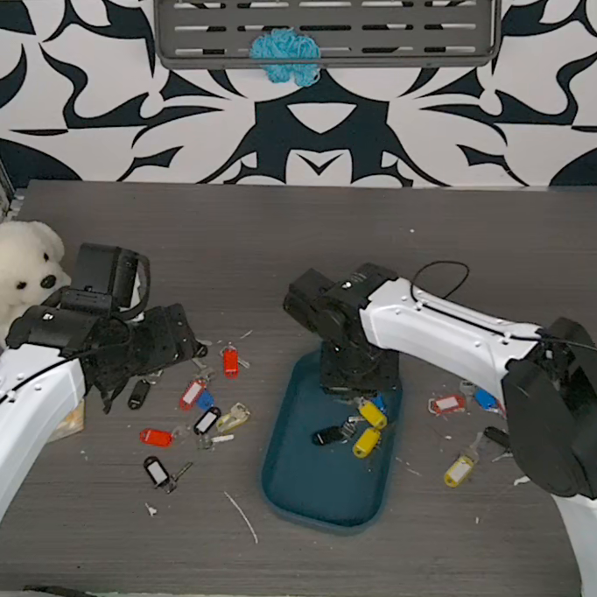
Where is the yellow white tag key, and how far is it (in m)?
(460, 469), 0.897 m
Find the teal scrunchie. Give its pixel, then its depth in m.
(277, 44), 0.923 m
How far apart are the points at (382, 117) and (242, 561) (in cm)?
73.3
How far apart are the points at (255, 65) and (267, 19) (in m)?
0.075
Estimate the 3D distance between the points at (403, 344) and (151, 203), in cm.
70.2
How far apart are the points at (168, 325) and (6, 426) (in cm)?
27.2
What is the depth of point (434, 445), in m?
0.922
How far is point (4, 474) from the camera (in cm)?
47.4
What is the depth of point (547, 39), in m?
1.035
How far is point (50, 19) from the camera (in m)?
1.005
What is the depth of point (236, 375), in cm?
98.4
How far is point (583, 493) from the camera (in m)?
0.556
